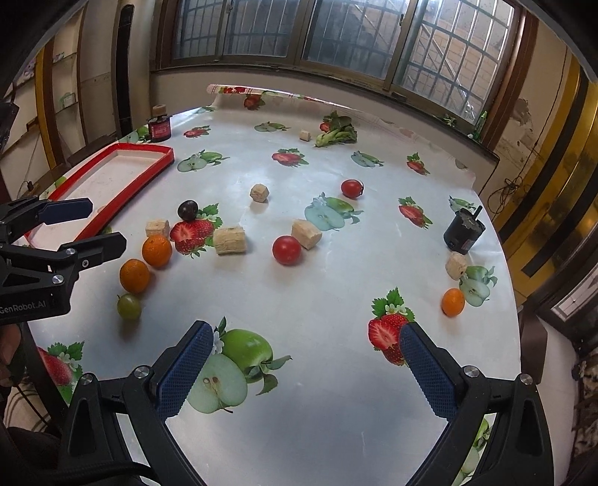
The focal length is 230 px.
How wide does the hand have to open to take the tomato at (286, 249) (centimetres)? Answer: 3.3 centimetres wide.
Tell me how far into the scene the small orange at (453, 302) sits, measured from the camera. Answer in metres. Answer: Approximately 0.240 metres.
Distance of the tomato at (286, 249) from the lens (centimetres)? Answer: That's 24.8 centimetres.
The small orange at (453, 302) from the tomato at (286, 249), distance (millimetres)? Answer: About 215 millimetres, straight-line.
